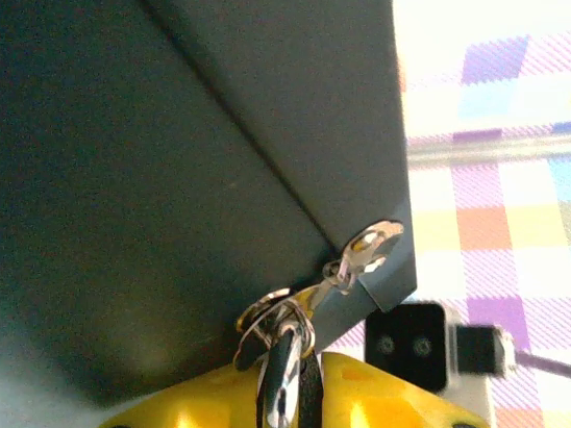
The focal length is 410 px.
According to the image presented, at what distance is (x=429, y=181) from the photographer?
2.723 ft

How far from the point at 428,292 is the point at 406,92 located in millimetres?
355

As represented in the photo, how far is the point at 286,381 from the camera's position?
6.5cm

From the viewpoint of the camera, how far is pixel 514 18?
57.6 centimetres

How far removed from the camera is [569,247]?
0.705 meters

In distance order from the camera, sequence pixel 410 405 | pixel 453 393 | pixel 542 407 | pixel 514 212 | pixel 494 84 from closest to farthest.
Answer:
pixel 410 405 < pixel 453 393 < pixel 542 407 < pixel 494 84 < pixel 514 212

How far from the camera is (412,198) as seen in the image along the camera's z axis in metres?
0.824

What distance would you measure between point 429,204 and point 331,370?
77.9cm

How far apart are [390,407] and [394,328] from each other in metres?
0.133

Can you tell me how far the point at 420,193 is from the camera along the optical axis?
0.825 m

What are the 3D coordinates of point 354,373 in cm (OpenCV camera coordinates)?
(1.4, 3.2, 8.0)

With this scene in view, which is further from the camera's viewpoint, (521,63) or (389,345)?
(521,63)

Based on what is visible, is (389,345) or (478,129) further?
(478,129)

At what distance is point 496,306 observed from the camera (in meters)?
0.692

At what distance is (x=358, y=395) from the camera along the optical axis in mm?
71

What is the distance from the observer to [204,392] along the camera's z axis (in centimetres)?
7.2

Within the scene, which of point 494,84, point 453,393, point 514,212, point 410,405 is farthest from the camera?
point 514,212

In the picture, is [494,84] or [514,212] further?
[514,212]

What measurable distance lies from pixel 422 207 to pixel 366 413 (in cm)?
78.4

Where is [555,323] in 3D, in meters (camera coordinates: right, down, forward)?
(0.442, 0.179, 0.657)

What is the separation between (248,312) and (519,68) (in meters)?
0.732

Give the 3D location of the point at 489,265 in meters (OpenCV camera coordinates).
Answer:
(0.365, 0.092, 0.727)

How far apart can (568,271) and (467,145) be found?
0.960 ft
